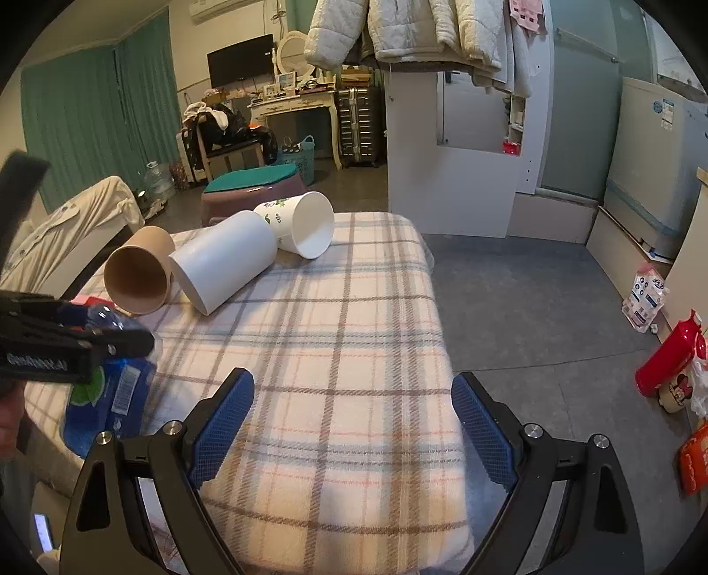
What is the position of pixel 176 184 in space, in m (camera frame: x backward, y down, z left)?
(-2.368, -1.256, 1.970)

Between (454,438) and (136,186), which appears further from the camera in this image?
(136,186)

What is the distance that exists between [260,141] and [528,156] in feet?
5.090

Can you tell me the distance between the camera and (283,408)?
173 mm

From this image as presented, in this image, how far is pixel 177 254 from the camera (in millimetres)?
207

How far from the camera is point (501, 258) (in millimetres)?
1117

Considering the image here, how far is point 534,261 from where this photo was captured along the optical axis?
1.093m

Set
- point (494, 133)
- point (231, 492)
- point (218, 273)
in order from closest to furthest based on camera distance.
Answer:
1. point (231, 492)
2. point (218, 273)
3. point (494, 133)

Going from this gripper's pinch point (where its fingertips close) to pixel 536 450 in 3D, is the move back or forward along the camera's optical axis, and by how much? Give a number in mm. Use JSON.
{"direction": "back", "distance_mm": 72}

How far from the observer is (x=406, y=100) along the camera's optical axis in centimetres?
84.9

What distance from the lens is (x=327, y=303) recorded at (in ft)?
0.804

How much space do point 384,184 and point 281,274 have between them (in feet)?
5.878

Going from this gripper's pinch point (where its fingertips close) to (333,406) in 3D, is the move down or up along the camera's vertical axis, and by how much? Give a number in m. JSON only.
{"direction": "down", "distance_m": 0.037}

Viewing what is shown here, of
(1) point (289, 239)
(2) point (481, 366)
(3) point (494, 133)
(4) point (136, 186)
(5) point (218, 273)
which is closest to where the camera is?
(5) point (218, 273)

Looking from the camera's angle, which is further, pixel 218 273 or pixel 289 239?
pixel 289 239

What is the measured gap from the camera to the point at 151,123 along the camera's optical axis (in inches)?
85.08

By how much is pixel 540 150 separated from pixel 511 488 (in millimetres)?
1403

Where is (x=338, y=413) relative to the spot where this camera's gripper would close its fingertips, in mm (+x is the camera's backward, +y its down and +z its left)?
(-39, 40, 11)

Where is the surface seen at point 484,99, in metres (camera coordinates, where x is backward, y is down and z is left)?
(-0.915, -0.923, -0.611)

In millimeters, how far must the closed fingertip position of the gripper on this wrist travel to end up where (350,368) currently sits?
67

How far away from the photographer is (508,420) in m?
0.073

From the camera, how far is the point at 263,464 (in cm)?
14.3

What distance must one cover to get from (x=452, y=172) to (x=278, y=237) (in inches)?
40.97

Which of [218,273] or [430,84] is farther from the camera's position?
[430,84]

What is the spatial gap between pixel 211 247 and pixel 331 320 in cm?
12.9

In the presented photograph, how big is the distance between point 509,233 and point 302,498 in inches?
57.49

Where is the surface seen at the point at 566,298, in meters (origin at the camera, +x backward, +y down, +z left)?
(-0.904, 0.006, -0.904)
